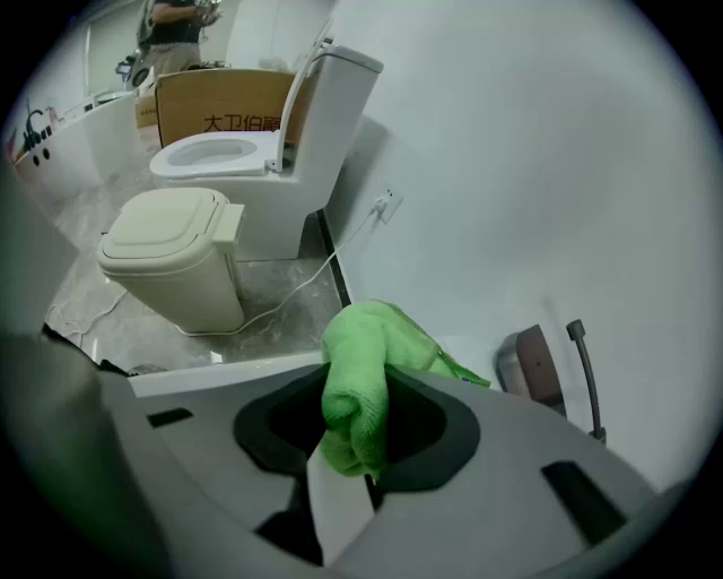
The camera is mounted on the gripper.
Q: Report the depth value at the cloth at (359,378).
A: 7.8cm
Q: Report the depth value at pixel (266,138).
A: 43.8cm
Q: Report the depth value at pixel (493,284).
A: 21.0cm
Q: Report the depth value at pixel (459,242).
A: 25.1cm
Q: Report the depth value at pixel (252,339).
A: 50.5cm
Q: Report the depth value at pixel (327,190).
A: 45.7cm
